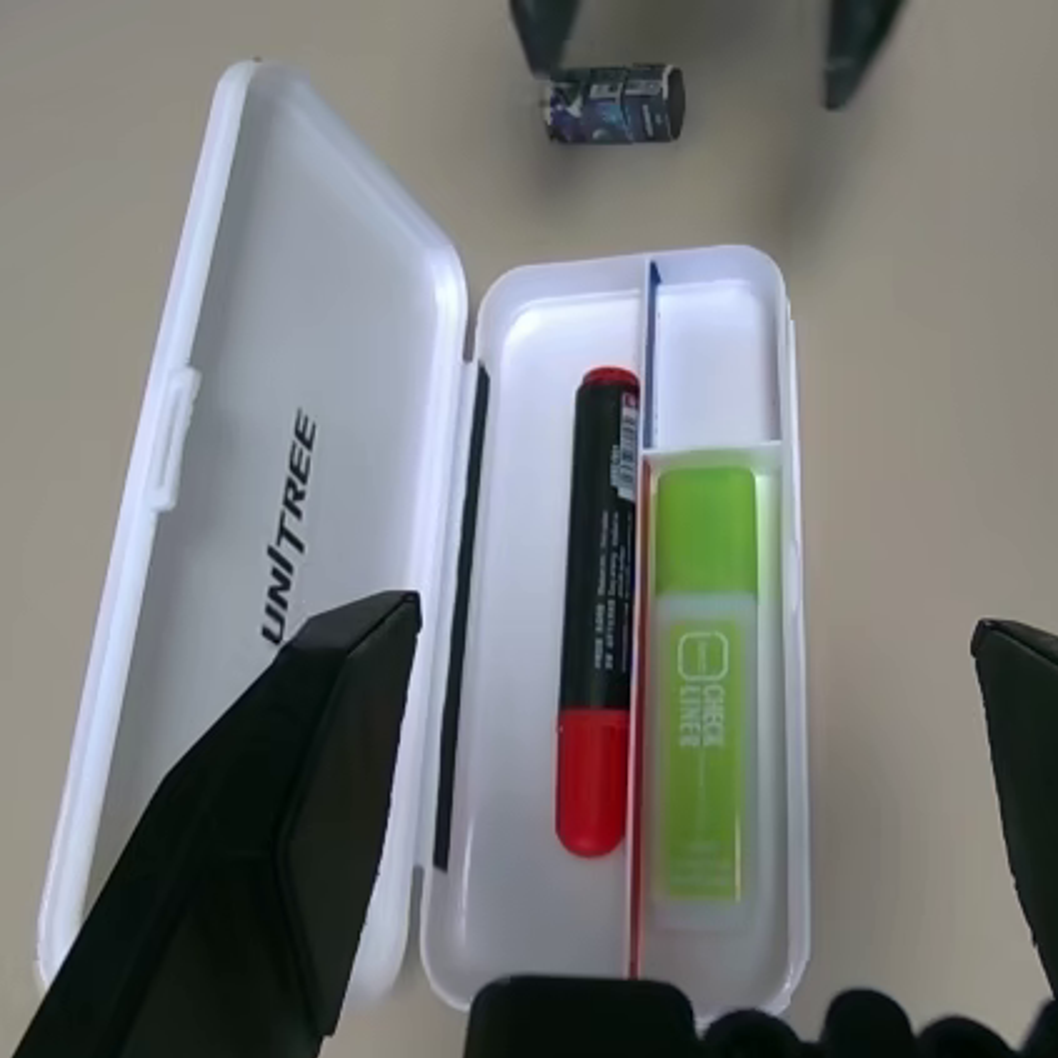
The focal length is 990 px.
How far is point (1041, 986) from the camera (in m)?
0.21
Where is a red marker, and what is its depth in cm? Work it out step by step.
Location: (599, 576)
Edge pixels: (590, 856), (606, 369)
Size in the image = sqrt((606 - 590)^2 + (856 - 369)^2) = 487 px
Real size ≈ 12.3 cm
Distance from the camera = focal length * real size / size in the image = 990 * 12.3 / 487 = 25.0 cm
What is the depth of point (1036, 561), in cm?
23.6
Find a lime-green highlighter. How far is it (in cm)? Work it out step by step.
Location: (706, 506)
Edge pixels: (702, 468), (702, 929)
Size in the image = 929 - 468 = 461 px
Real size ≈ 11.0 cm
Distance from the camera = focal length * real size / size in the image = 990 * 11.0 / 461 = 23.6 cm
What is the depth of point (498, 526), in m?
0.26
